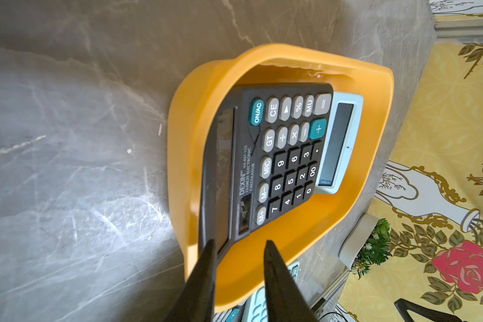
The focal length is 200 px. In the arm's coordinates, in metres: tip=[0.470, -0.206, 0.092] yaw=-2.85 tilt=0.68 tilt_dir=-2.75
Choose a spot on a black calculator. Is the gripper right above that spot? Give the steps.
Black calculator: at (264, 145)
Spot straight below the gripper: (206, 215)
Offset right in the image ≈ 0.054 m
Offset up in the image ≈ 0.023 m
Image right, in the arm's axes = (cos(yaw), sin(yaw)) = (cos(-2.85), sin(-2.85)) = (-0.958, -0.287)
Image up, in the arm's axes = (-sin(yaw), cos(yaw)) = (0.287, -0.958)
Move = offset right * image right + offset up * image up = 0.054 * (-0.958, -0.287) + 0.023 * (0.287, -0.958) = (-0.045, -0.038) m
Goal = tip + move = (0.470, -0.206) + (-0.045, -0.038) = (0.425, -0.244) m
Distance to move = sqrt((-0.045)^2 + (-0.038)^2) = 0.059 m
Lined up (within 0.02 m)? 0.059 >= 0.02, so no
